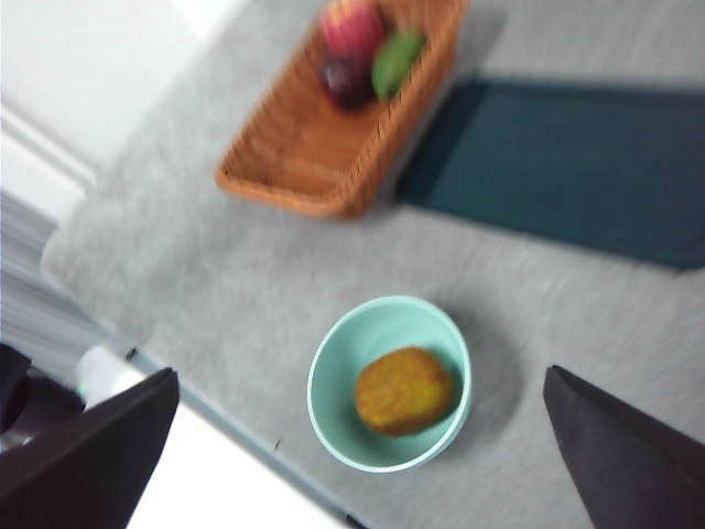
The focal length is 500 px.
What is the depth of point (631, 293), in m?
0.343
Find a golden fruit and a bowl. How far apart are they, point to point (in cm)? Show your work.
Golden fruit: at (404, 388), depth ≈ 33.8 cm
Bowl: at (332, 402), depth ≈ 36.6 cm
Gap in the image plane ≈ 5.4 cm
Depth gap = 36.6 − 33.8 = 2.8 cm
Straight-line distance = √(gap in the image plane² + depth gap²) = √(5.4² + 2.8²) = 6.1 cm
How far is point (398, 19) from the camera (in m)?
0.557
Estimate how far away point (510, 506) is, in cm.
31.7
